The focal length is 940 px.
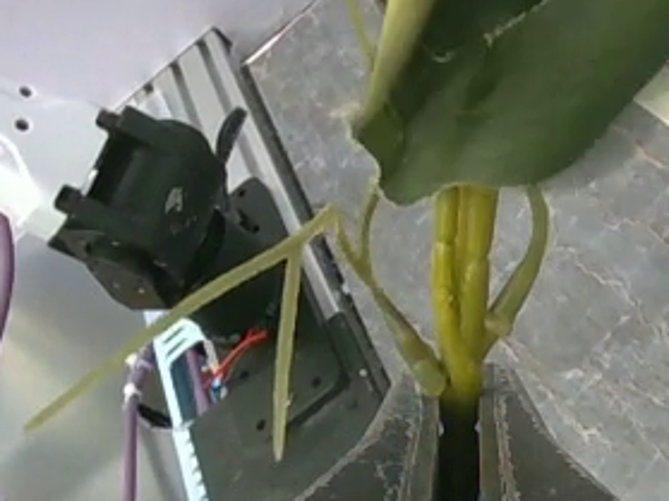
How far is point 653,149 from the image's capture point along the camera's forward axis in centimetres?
47.3

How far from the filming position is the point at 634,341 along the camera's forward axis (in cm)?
42.4

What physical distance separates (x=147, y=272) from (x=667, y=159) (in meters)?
0.274

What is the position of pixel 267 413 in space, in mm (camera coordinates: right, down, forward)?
(-36, 91, 535)

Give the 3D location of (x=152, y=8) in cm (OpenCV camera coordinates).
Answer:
(-14.5, -19.7, 79.0)

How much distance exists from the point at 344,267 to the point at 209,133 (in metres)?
0.213

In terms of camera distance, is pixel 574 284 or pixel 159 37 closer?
pixel 574 284

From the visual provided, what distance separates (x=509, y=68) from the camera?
0.354ft

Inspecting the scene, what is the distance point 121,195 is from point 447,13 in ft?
1.310

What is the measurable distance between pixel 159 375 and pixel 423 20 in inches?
21.24

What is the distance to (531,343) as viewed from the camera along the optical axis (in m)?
0.459

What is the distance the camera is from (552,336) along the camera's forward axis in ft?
1.490

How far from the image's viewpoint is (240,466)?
1.736 ft

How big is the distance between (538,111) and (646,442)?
32.5 cm

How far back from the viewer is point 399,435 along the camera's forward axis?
0.111 meters

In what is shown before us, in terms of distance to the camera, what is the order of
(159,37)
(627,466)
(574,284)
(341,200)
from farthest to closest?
(159,37), (341,200), (574,284), (627,466)

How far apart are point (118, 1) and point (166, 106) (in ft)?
0.295

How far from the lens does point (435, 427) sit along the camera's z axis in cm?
11.7

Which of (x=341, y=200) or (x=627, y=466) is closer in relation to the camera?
(x=627, y=466)

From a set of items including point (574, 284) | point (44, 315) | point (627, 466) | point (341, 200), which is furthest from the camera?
point (44, 315)

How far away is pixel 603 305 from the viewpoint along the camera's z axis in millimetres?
445

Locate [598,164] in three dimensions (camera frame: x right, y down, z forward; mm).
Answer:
(142, -47, 491)

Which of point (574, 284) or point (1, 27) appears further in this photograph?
point (1, 27)
